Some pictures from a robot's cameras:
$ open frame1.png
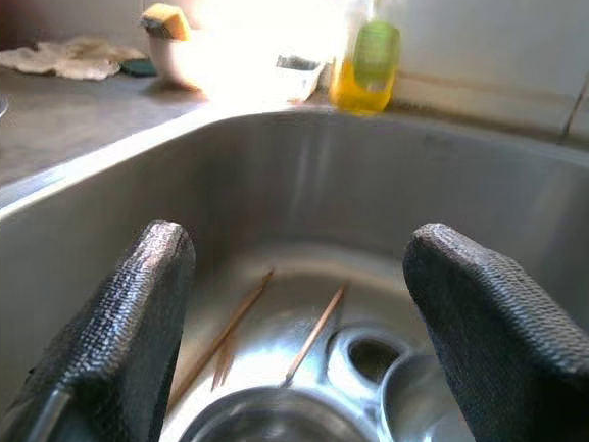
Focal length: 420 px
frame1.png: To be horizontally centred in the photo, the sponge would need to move right.
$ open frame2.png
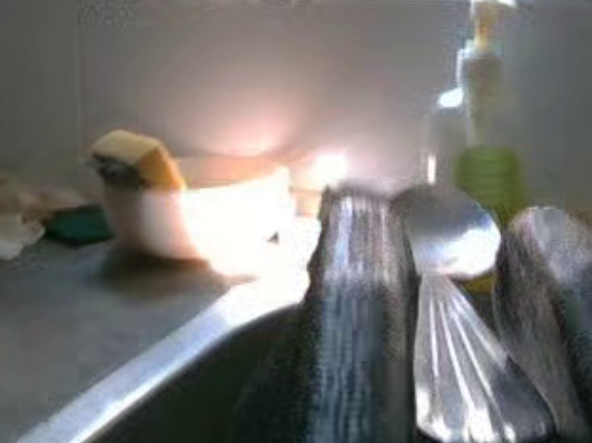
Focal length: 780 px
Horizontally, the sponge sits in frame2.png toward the left.
